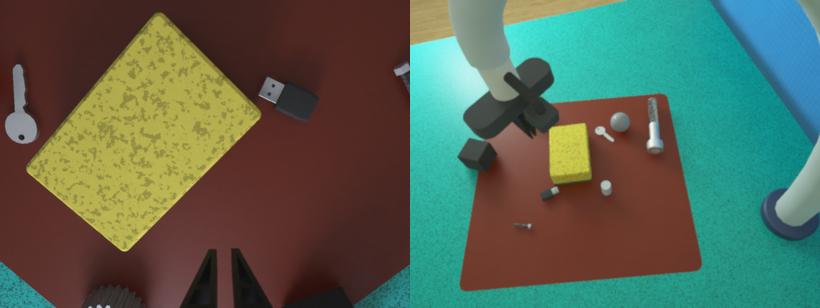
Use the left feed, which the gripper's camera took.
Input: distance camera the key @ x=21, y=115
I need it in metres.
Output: The camera is 0.205 m from the key @ x=21, y=115.
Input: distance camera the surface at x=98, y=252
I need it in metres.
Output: The camera is 0.228 m from the surface at x=98, y=252.
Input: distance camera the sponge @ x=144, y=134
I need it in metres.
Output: The camera is 0.167 m from the sponge @ x=144, y=134.
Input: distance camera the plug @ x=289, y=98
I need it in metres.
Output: The camera is 0.186 m from the plug @ x=289, y=98.
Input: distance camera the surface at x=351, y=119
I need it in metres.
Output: The camera is 0.196 m from the surface at x=351, y=119.
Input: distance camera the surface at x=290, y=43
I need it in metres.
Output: The camera is 0.188 m from the surface at x=290, y=43.
